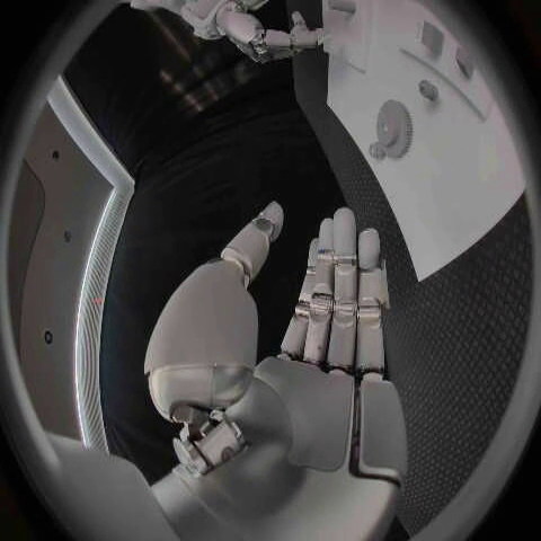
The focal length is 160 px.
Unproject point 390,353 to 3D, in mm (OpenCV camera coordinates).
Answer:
(234, 131, 239)

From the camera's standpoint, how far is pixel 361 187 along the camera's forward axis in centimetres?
27.2

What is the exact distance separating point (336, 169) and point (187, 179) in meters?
1.289

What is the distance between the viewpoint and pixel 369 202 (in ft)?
0.841

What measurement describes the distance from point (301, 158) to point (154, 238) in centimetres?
125.7

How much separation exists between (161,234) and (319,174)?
123.9 cm

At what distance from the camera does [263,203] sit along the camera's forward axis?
91.4 cm

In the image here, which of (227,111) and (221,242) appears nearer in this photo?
(221,242)

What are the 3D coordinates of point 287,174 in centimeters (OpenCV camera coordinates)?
(9.8, -51.6, 94.8)

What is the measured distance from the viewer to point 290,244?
807 millimetres

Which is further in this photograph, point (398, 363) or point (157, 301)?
point (157, 301)

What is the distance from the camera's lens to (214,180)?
106.7 centimetres

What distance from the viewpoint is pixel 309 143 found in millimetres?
995

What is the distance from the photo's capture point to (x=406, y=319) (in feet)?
0.624

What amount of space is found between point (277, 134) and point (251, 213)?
0.653 meters

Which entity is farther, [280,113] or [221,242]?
[280,113]

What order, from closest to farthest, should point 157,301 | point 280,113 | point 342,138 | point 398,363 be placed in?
point 398,363
point 342,138
point 157,301
point 280,113

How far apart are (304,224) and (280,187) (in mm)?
273

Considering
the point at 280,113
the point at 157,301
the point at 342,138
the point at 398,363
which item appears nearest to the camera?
the point at 398,363

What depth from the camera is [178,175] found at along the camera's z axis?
121.6 cm

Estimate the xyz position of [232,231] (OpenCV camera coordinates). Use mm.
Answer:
(-243, -192, 905)

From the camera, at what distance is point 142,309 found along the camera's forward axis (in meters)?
0.911

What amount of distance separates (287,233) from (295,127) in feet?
2.735
